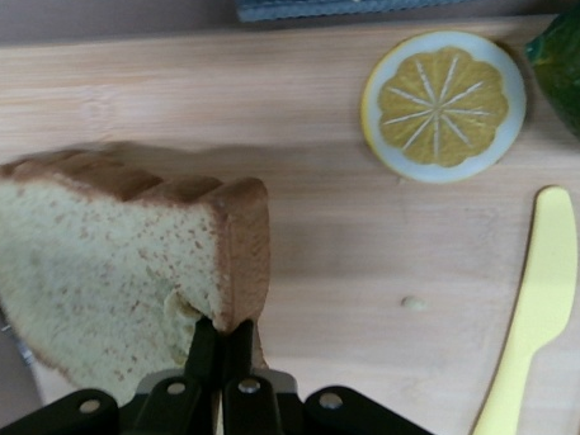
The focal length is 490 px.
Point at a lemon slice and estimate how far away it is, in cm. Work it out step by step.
Position in the image: (446, 95)
Opposite edges: (362, 106), (524, 106)
Size in the image = 524 − 362 = 162 px
Real size ≈ 5.8 cm
Distance = focal length × real size ÷ size in the image = 490 × 5.8 ÷ 162 = 17.5 cm
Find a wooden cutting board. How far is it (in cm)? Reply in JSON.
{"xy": [397, 278], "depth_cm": 21.6}
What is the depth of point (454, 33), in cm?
17.0
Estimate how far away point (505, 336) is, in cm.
22.2
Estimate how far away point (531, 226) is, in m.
0.199
